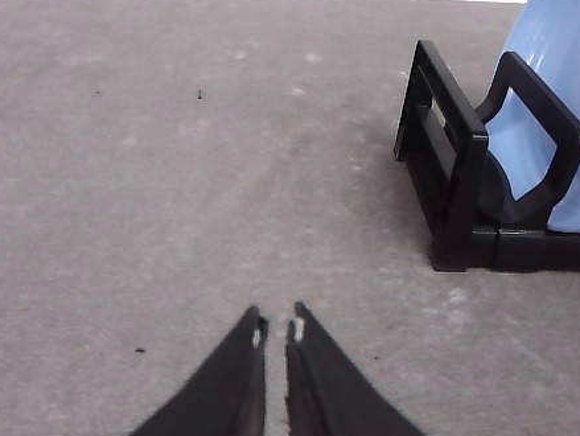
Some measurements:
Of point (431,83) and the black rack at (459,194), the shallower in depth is the black rack at (459,194).
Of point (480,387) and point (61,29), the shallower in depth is point (480,387).
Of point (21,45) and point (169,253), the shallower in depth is point (169,253).
